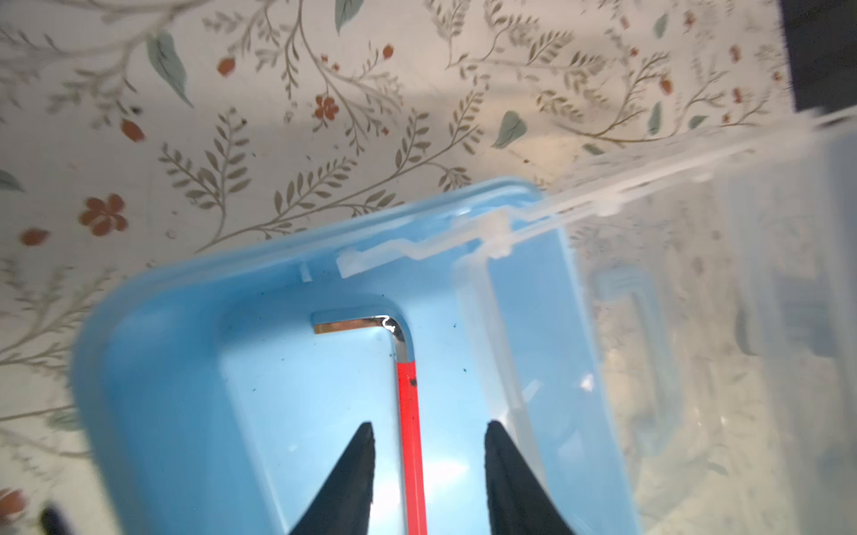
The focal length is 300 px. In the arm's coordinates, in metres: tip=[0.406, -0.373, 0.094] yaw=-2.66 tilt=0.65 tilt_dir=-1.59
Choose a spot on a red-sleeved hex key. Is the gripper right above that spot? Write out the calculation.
Red-sleeved hex key: at (411, 417)
Where the gripper would land: (379, 382)
Offset right in the picture ≈ 0.017 m
Offset up in the picture ≈ -0.018 m
Picture right, in the arm's axes = (cos(yaw), sin(yaw)) = (cos(-2.66), sin(-2.66)) = (-0.886, -0.463)
Picture up, in the arm's axes = (-sin(yaw), cos(yaw)) = (0.463, -0.886)
Move = offset right × picture right + offset up × picture up = 0.017 × (-0.886, -0.463) + (-0.018) × (0.463, -0.886) = (-0.023, 0.008) m
New position = tip + move = (0.406, -0.373) + (-0.023, 0.008) = (0.383, -0.365) m
Distance to move = √((-0.023)² + 0.008²) = 0.024 m
Lined up (within 0.02 m)? 0.024 ≥ 0.02, so no
